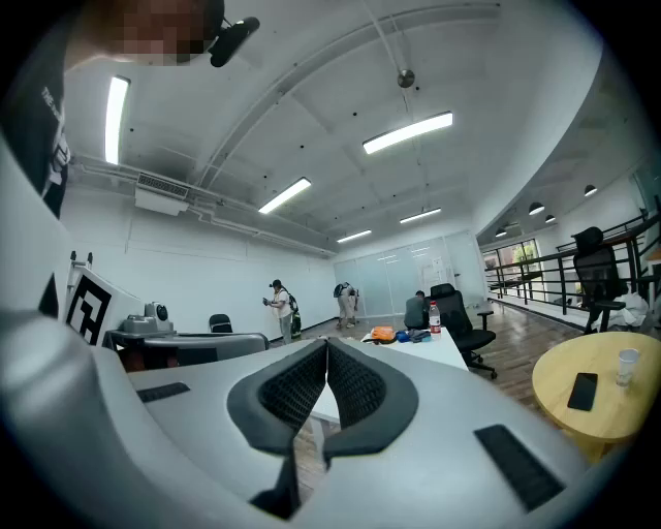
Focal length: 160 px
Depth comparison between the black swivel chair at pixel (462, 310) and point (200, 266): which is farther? point (200, 266)
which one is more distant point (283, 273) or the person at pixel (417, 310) point (283, 273)
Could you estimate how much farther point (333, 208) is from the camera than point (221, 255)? ~166 centimeters
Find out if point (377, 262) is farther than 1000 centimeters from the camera no
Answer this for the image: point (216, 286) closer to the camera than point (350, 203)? yes
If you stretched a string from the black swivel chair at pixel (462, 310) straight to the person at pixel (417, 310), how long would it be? ~138 centimeters
